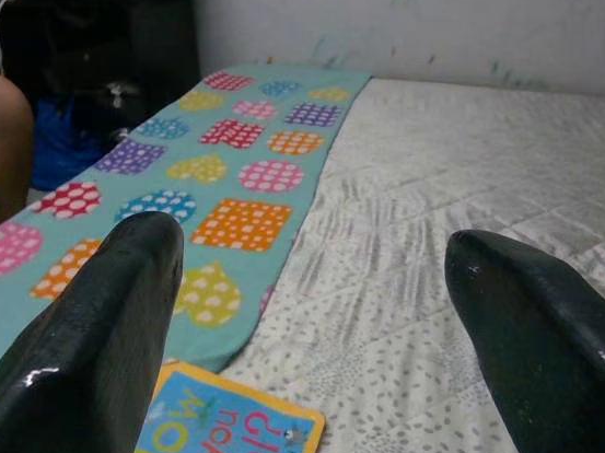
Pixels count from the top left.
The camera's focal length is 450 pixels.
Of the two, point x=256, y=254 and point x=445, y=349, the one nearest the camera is point x=445, y=349.
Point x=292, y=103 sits 115.8cm from the camera.
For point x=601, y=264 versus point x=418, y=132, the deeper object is point x=418, y=132.
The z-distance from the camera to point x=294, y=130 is 101.8cm.
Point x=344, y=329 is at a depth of 53.2cm.
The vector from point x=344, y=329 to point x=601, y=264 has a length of 39.3cm.
